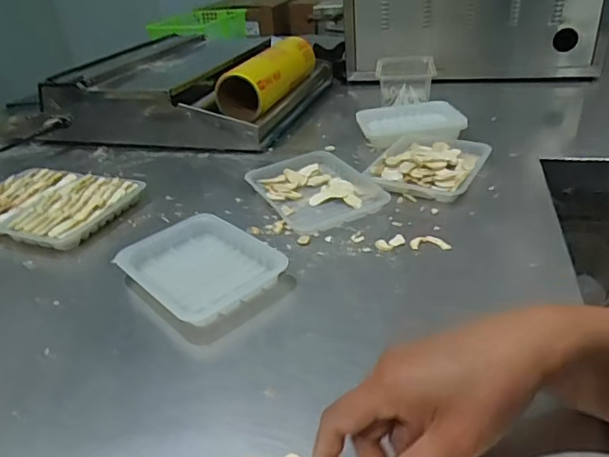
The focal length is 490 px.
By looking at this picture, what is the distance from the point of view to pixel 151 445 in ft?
1.188

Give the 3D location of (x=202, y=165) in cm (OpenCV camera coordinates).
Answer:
(-17.1, -10.5, 82.6)

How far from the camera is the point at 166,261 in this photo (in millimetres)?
553

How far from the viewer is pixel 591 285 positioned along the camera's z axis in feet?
3.517

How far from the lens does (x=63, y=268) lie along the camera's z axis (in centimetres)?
57.9

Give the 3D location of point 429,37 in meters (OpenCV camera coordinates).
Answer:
(0.317, -0.482, 1.247)

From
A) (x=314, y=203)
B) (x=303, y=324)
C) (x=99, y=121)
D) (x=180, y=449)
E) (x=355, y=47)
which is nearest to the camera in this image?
(x=180, y=449)

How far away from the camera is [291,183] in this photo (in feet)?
2.252

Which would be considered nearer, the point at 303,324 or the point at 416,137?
the point at 303,324

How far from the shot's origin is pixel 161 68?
3.304 ft

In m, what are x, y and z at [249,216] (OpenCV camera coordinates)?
(-0.072, -0.015, 0.645)

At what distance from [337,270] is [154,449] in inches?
9.87

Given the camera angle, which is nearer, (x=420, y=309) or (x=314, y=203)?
(x=420, y=309)

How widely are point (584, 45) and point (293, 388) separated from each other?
106.6cm

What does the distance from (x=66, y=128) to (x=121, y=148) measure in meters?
0.135

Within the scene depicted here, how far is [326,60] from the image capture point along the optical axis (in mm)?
1284

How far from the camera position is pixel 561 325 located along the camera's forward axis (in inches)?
11.20

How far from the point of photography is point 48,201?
66.3cm

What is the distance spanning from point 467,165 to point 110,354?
519 millimetres

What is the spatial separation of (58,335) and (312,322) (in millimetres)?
246

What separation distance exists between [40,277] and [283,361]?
327 millimetres

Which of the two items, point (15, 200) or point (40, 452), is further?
point (15, 200)

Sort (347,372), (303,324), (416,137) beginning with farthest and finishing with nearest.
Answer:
(416,137)
(303,324)
(347,372)
